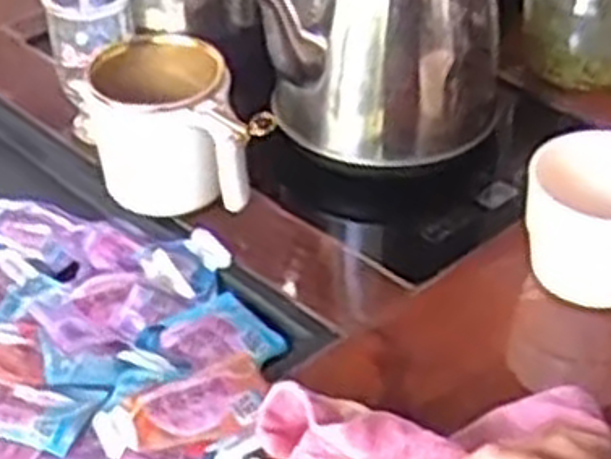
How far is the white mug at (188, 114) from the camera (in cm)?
61.8
